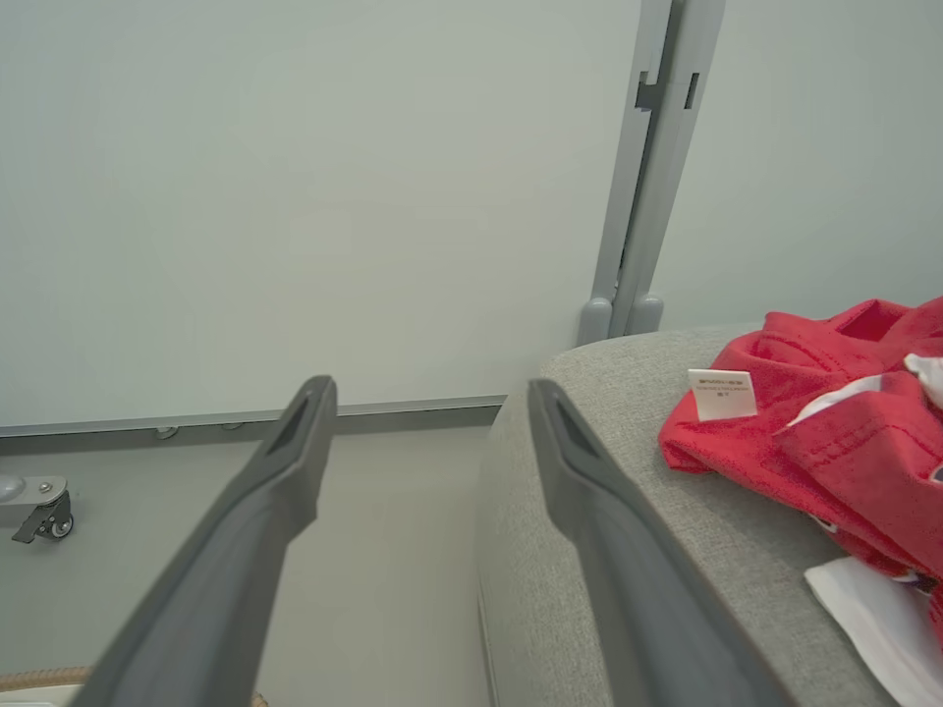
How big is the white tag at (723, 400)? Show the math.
Real size ≈ 2.3 cm
Opposite edges: (720, 370), (725, 418)
Apparent size = √((725 - 720)² + (418 - 370)²) = 48 px
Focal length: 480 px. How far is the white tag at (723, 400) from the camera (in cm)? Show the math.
Depth = focal length × real size / apparent size = 480 × 2.3 / 48 = 23.0 cm
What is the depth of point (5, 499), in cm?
60.5
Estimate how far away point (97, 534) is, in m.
0.640
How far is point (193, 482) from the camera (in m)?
0.708
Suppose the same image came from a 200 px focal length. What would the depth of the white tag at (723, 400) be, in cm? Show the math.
Depth = focal length × real size / apparent size = 200 × 2.3 / 48 = 9.6 cm
